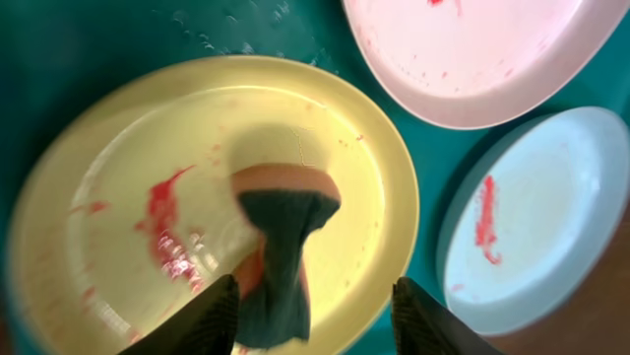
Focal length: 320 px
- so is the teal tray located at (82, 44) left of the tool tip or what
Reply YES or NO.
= YES
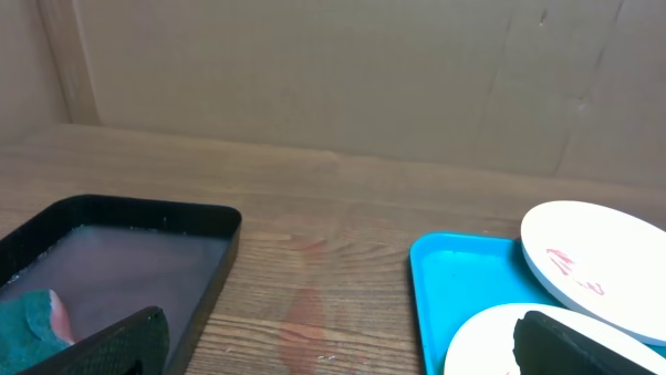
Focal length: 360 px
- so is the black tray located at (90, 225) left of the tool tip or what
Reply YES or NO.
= YES
